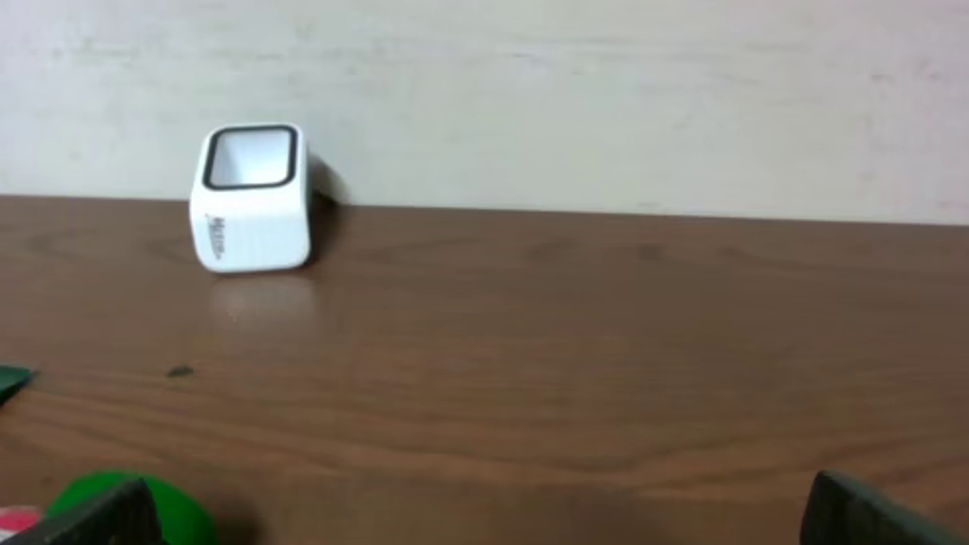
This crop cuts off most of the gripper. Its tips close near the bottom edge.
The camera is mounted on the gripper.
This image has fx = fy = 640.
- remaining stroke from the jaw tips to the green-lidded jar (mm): 106
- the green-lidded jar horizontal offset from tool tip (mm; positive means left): +105
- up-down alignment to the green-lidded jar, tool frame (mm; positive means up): -108
